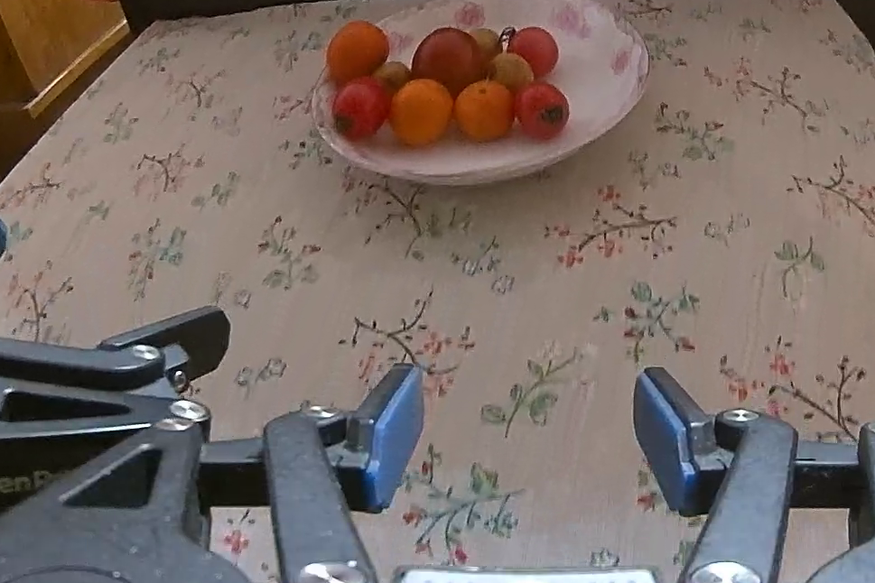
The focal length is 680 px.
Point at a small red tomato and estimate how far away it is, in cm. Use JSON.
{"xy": [543, 109], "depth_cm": 32.9}
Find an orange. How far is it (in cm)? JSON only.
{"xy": [422, 105], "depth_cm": 33.5}
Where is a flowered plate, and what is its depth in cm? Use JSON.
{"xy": [602, 69], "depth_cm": 37.1}
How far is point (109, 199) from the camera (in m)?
0.358
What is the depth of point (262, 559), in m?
0.206
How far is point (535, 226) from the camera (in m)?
0.312
